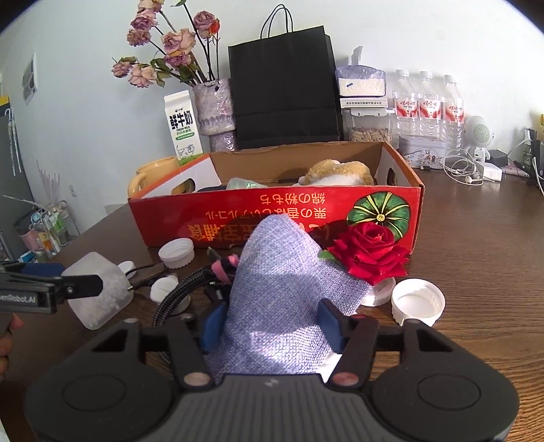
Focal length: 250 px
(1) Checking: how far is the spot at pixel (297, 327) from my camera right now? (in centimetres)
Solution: About 13.4 cm.
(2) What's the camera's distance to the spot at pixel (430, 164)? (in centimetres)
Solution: About 44.3 cm.
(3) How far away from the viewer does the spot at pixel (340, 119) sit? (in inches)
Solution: About 19.7 in.
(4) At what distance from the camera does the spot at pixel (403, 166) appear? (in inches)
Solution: About 9.7 in.
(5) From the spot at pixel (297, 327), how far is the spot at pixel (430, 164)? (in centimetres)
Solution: About 49.8 cm.
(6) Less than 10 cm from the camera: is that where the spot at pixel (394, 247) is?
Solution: No.
